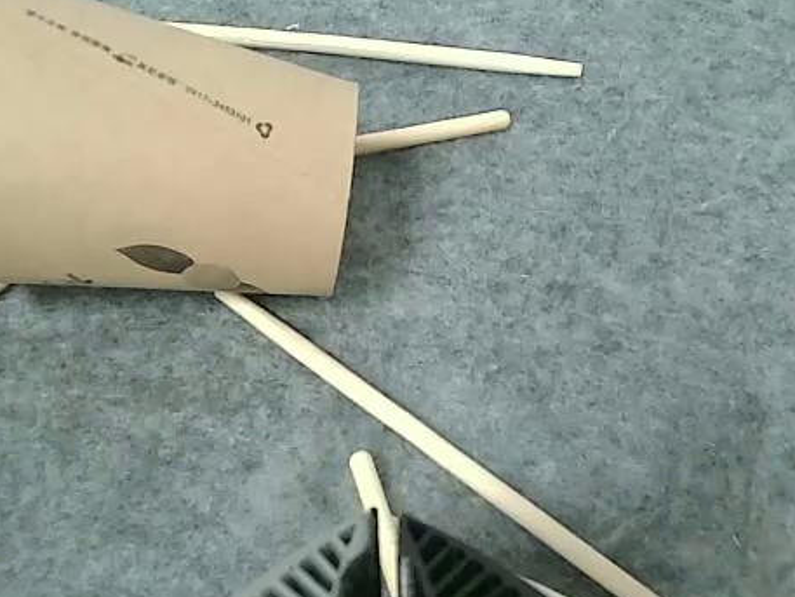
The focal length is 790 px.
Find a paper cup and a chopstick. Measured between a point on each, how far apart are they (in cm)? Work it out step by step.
Paper cup: pixel (119, 155), depth ≈ 13.4 cm
Chopstick: pixel (371, 493), depth ≈ 15.5 cm
Difference across the image ≈ 7.2 cm
Depth difference = 15.5 - 13.4 = 2.1 cm
Straight-line distance = √(difference across the image² + depth difference²) = √(7.2² + 2.1²) = 7.5 cm
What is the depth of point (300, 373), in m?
0.164
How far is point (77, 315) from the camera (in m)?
0.164
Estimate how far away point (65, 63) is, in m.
0.130
